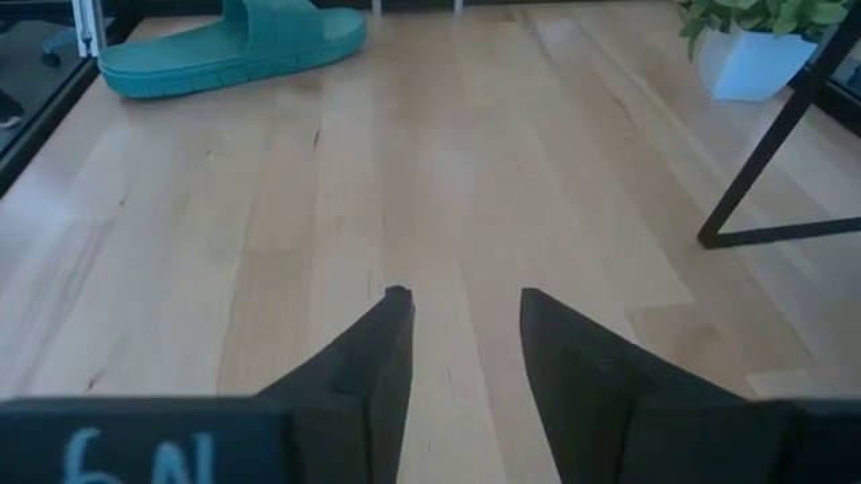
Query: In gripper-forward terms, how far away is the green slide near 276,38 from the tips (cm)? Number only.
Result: 37.6
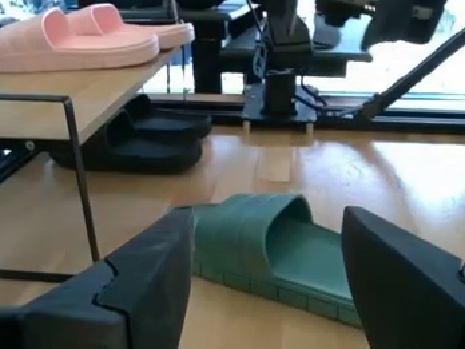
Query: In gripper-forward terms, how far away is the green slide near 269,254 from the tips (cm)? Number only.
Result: 23.8
